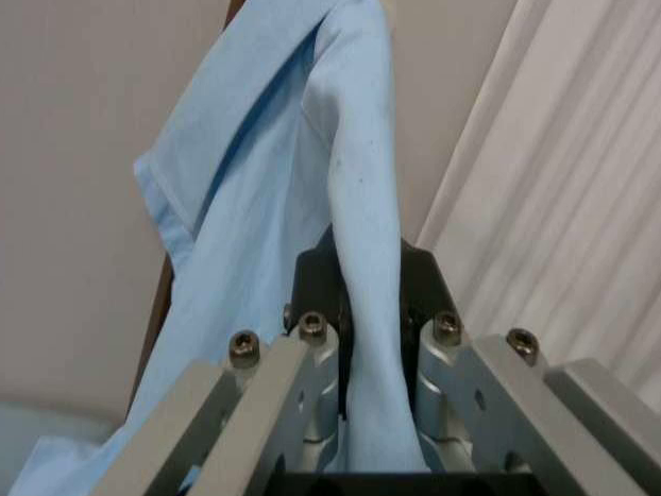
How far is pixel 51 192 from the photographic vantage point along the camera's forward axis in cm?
41.8

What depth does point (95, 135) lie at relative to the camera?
419 mm

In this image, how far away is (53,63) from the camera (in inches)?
15.25

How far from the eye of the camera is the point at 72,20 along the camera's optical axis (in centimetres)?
38.4

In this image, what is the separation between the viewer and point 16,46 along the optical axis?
1.218ft

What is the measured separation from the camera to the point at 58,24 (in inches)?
14.97

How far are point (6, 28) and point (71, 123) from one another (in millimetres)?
87

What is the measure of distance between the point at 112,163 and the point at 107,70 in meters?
0.08

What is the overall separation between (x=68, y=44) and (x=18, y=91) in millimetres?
68

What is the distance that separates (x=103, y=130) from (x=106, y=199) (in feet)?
0.21

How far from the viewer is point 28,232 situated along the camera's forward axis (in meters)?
0.42

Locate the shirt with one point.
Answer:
(258, 184)

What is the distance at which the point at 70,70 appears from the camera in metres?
0.39

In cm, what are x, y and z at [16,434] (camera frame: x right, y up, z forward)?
(-44.1, -19.7, 47.0)

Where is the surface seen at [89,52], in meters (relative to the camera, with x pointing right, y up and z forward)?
(-0.282, 0.172, 0.396)
